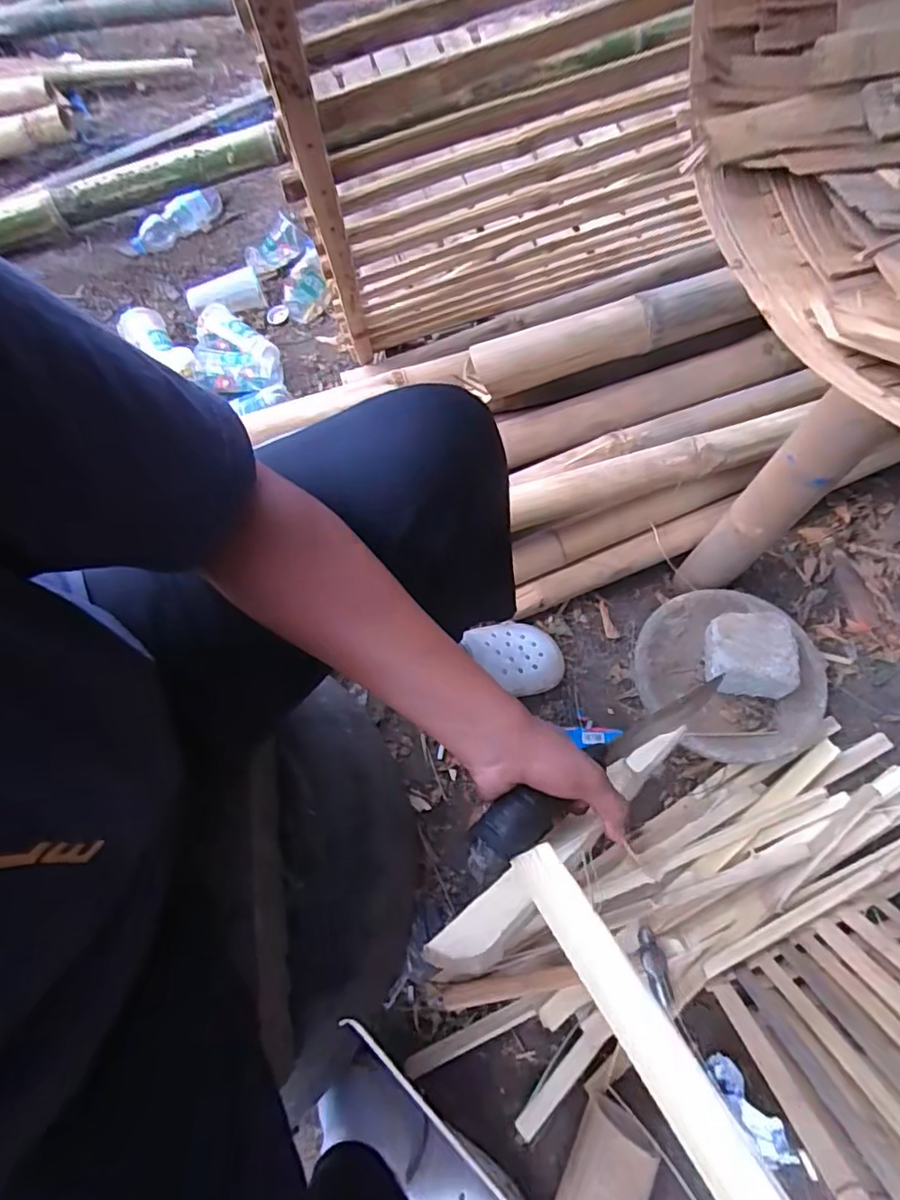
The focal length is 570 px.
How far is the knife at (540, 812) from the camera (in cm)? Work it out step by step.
Opposite edges: (472, 876), (715, 677)
Physical size parallel to the image plane ≈ 27.7 cm
Size in pixels = √((715 − 472)² + (876 − 677)²) = 314 px
Distance = focal length × physical size / size in pixels = 570 × 27.7 / 314 = 50.3 cm
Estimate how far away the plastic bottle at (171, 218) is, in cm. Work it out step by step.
Opposite edges: (129, 244), (223, 201)
Physical size parallel to the image plane ≈ 23.2 cm
Size in pixels = √((223 − 129)² + (244 − 201)²) = 103 px
Distance = focal length × physical size / size in pixels = 570 × 23.2 / 103 = 128.4 cm
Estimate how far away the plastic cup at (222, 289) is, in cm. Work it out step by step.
Opposite edges: (190, 310), (260, 285)
Physical size parallel to the image plane ≈ 15.6 cm
Size in pixels = √((260 − 190)² + (310 − 285)²) = 74 px
Distance = focal length × physical size / size in pixels = 570 × 15.6 / 74 = 120.2 cm
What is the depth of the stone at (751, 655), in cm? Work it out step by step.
Opposite edges: (703, 658), (799, 658)
Physical size parallel to the image plane ≈ 13.4 cm
Size in pixels = 799 − 703 = 96 px
Distance = focal length × physical size / size in pixels = 570 × 13.4 / 96 = 79.6 cm
